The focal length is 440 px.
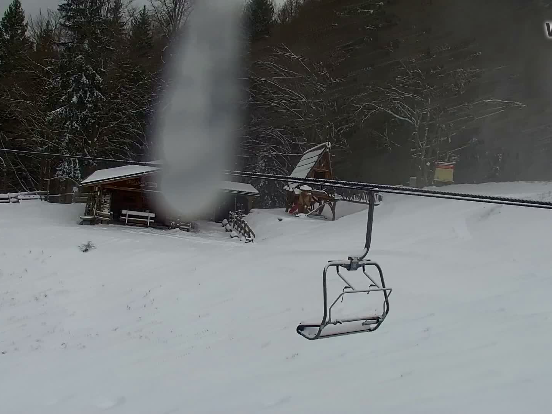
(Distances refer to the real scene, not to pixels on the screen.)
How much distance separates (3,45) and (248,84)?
18538mm

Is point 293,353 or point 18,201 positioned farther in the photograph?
point 18,201

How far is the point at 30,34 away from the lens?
36999mm

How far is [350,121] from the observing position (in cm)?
3021

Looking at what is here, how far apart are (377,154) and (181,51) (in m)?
15.0

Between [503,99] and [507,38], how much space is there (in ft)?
11.8

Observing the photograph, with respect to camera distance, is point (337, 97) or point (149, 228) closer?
point (149, 228)

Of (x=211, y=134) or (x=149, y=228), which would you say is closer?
(x=149, y=228)

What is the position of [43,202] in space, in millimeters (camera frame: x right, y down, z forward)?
(-14416, -250, 27569)

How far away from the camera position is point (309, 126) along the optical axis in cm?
3011

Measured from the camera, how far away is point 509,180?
29003 mm

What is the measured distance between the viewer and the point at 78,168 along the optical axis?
28867 mm

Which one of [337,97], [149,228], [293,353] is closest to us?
[293,353]

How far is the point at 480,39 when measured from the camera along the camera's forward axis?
25.4m

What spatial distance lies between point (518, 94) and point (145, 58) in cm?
2516

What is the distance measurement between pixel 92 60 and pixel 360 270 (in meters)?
21.8

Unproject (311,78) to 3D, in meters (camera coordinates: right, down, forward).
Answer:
(2.37, -8.46, 29.06)

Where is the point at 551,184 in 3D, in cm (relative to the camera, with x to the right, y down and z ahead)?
(1403, -112, 2242)

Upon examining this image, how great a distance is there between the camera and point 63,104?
88.9 feet

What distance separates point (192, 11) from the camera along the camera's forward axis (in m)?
30.6

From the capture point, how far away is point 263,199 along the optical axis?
113 feet

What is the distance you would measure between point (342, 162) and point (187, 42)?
1337cm

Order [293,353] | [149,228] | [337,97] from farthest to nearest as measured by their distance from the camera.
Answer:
1. [337,97]
2. [149,228]
3. [293,353]
